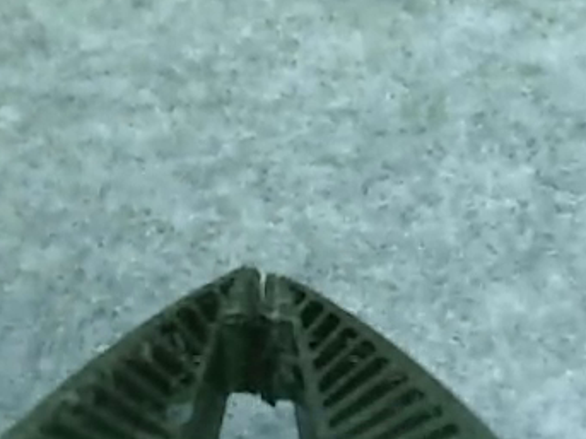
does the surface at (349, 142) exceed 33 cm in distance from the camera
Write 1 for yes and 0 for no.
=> 0
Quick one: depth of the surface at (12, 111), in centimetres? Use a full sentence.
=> The depth of the surface at (12, 111) is 14.3 cm.
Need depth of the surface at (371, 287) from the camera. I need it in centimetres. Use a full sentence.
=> As far as I can tell, the surface at (371, 287) is 14.3 cm from the camera.
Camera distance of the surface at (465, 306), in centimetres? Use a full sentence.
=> In this image, the depth of the surface at (465, 306) is roughly 14.4 cm.
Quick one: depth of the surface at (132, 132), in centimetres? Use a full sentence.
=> The depth of the surface at (132, 132) is 14.4 cm.
